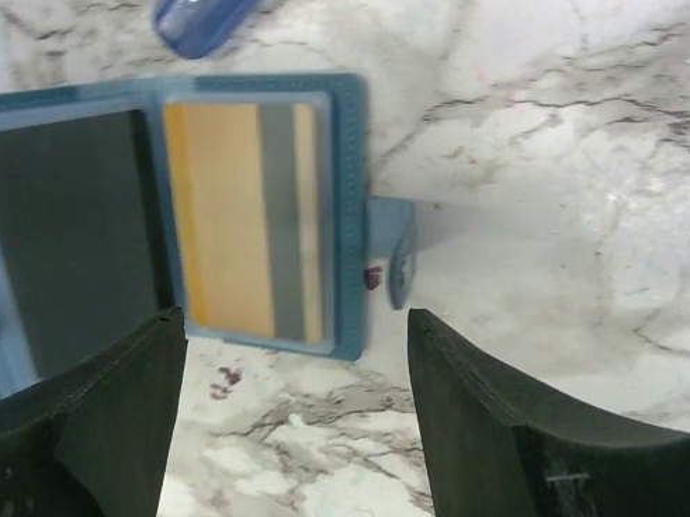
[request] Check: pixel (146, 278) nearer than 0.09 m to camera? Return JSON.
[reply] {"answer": false}
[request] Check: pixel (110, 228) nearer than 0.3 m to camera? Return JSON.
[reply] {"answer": true}
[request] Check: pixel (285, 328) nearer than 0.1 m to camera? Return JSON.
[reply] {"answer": false}
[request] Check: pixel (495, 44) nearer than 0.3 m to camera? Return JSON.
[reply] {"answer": true}
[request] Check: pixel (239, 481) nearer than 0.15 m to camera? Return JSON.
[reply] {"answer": false}
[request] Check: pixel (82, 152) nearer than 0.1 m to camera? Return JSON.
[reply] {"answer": false}
